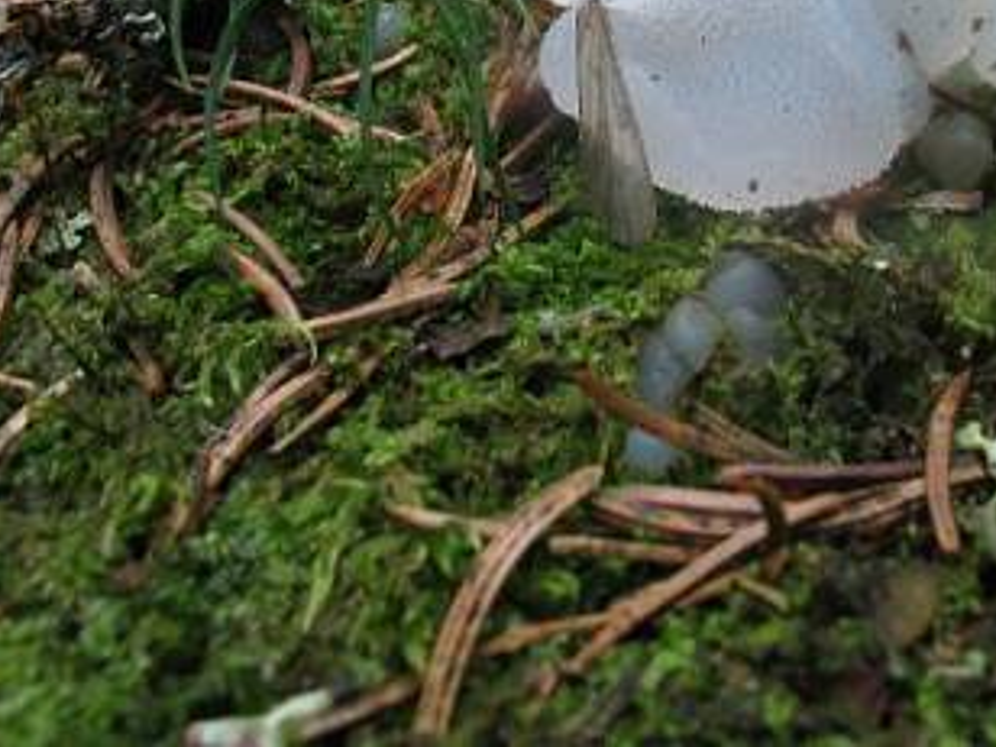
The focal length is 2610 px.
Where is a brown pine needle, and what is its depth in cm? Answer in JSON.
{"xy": [696, 577], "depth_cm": 12.8}
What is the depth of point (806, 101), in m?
0.143
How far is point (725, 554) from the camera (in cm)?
12.9
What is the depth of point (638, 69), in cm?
14.5
